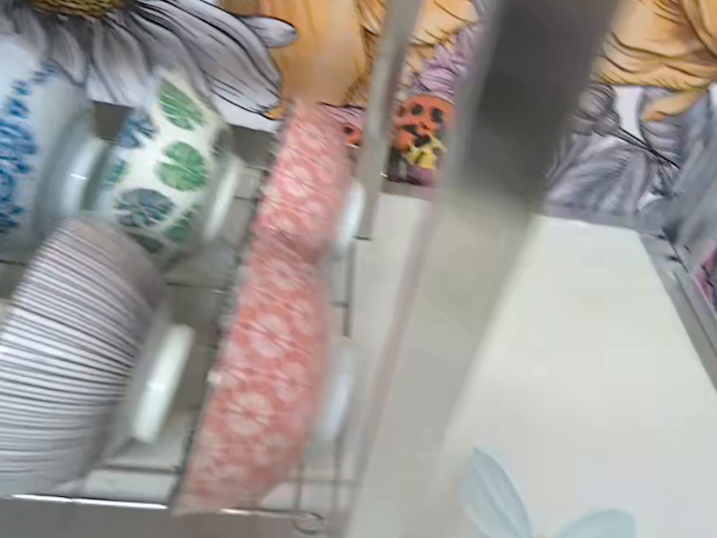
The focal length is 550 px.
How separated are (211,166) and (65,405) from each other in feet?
0.457

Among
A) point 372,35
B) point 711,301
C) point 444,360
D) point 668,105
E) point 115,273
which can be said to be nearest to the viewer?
point 444,360

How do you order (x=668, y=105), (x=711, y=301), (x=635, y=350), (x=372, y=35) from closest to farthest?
1. (x=635, y=350)
2. (x=372, y=35)
3. (x=668, y=105)
4. (x=711, y=301)

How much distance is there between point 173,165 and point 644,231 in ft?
1.507

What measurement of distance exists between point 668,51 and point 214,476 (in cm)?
46.1

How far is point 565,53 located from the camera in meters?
0.080

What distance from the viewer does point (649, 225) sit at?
1.802 feet

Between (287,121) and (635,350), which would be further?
(635,350)

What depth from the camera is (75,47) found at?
0.459 m

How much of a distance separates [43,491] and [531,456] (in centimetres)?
25.1

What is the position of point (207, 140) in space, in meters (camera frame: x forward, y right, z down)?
(0.301, -0.079, -0.063)

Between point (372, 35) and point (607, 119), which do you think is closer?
point (372, 35)

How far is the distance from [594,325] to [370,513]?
30.0 centimetres

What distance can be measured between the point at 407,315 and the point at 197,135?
8.40 inches

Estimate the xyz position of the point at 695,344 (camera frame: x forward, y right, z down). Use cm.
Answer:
(42.4, 27.3, 5.8)

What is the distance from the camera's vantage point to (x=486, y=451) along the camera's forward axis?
1.080ft

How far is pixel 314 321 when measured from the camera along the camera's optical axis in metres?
0.216

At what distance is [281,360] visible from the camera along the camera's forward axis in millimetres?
201

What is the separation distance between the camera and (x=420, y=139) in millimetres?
506

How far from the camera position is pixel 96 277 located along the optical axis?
216mm

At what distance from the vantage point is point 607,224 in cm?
50.5

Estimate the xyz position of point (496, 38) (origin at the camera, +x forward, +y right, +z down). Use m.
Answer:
(0.080, 0.021, -0.032)

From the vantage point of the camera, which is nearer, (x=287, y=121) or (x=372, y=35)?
(x=287, y=121)
